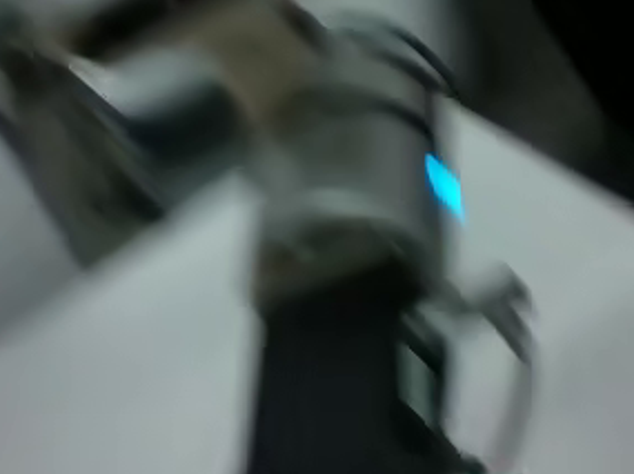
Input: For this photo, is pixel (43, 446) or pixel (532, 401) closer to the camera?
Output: Pixel (532, 401)
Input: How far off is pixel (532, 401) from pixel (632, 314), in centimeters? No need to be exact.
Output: Roughly 6 cm
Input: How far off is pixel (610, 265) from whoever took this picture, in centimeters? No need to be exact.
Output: Roughly 59 cm
